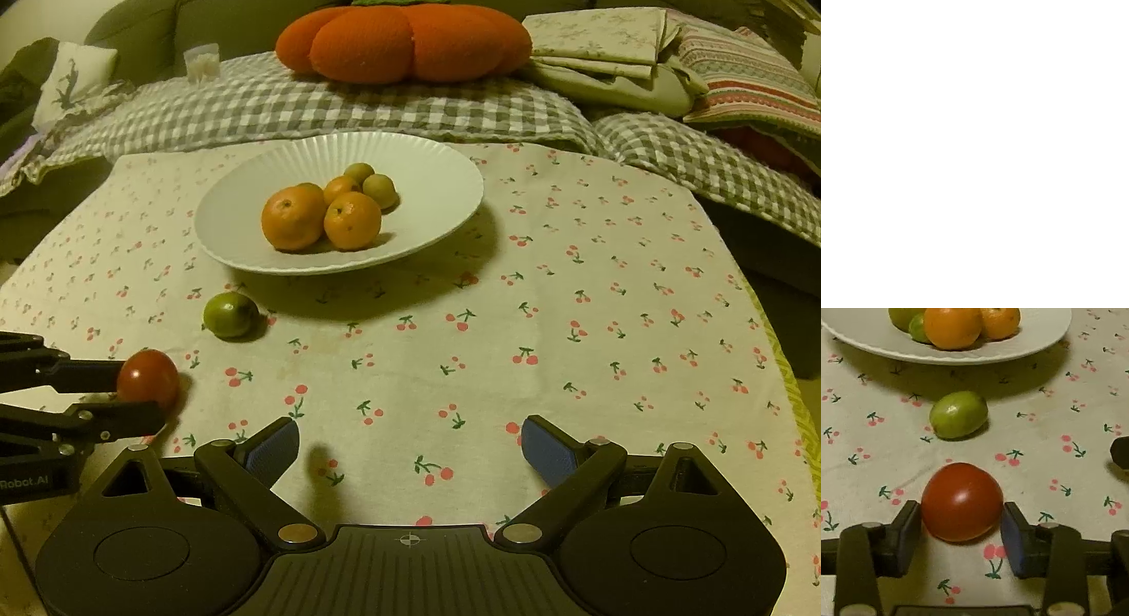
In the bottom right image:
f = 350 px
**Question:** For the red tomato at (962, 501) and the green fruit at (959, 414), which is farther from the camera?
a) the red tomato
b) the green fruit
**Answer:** b

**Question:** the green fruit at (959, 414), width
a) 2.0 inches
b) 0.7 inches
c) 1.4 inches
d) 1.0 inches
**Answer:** c

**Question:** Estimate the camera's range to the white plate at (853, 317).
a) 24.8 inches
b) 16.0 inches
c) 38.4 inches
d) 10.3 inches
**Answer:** d

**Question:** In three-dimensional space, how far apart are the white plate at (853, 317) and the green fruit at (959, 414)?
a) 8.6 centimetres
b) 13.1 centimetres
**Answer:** b

